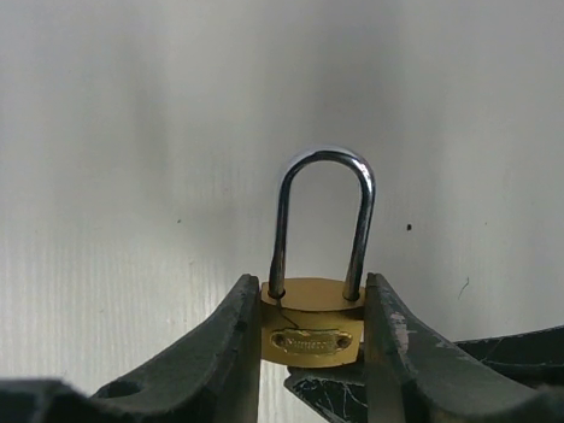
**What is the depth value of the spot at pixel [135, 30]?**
About 0.277 m.

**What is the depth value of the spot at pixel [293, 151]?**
About 0.311 m.

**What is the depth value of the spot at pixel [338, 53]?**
About 0.312 m.

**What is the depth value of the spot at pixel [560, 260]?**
About 0.387 m.

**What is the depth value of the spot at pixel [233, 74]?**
About 0.295 m.

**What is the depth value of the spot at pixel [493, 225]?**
About 0.363 m.

